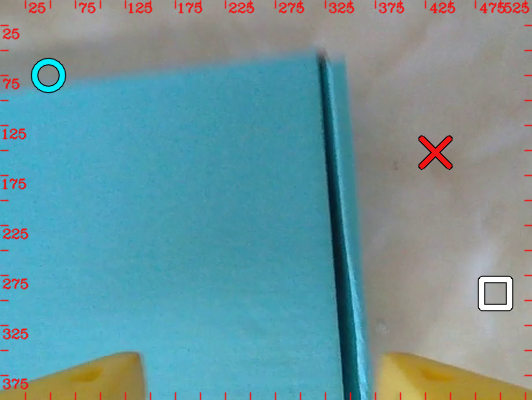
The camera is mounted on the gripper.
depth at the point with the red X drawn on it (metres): 0.15
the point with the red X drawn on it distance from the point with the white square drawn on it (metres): 0.05
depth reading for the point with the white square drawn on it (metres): 0.15
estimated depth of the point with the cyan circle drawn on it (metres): 0.16
